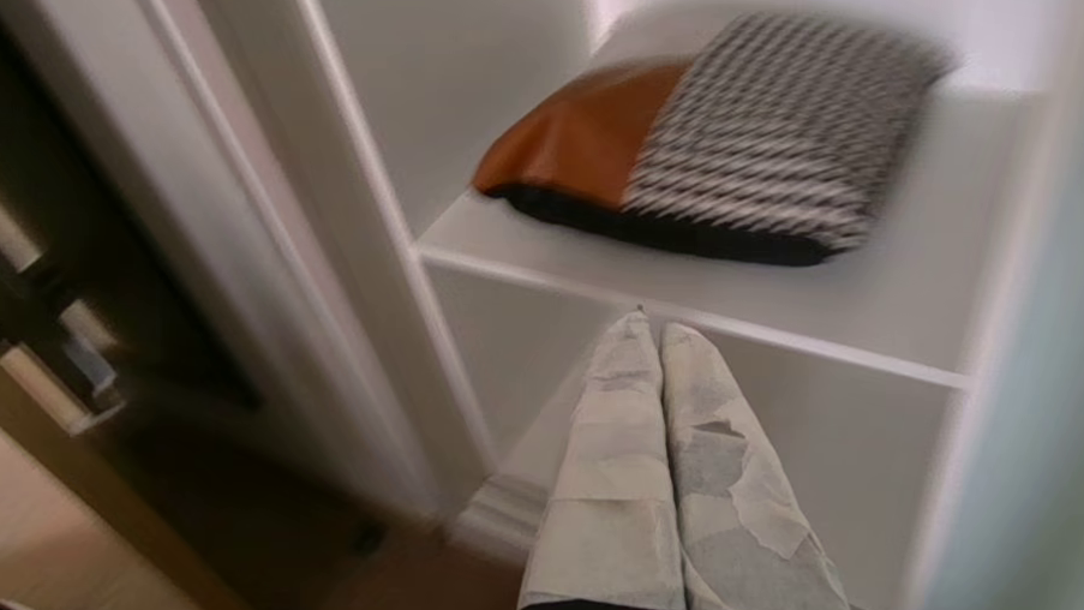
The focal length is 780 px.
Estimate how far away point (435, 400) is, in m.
1.039
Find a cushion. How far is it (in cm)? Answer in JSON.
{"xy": [719, 155], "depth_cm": 72.0}
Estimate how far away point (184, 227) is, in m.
0.864
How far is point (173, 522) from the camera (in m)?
1.358
